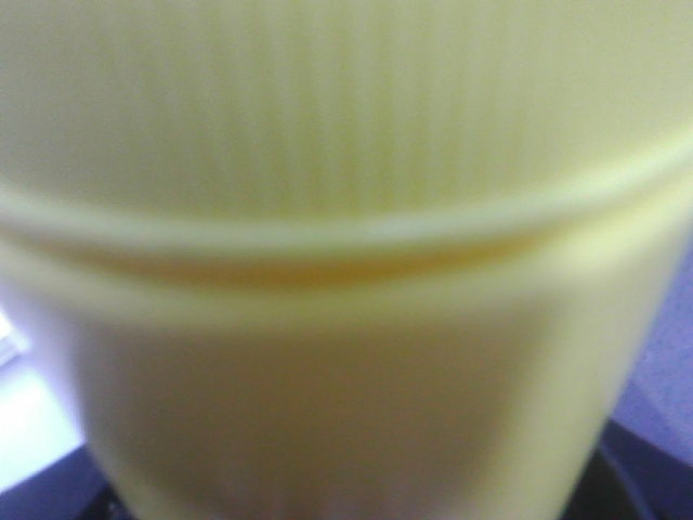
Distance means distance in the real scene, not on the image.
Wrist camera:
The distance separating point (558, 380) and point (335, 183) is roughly 9.9 centimeters.
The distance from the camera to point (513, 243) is 19.6 centimeters.
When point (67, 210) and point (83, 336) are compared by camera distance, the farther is point (67, 210).
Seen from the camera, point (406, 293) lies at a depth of 15.1 centimeters.
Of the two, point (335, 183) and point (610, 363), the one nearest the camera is point (610, 363).
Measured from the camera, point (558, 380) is 14.6 centimeters away.
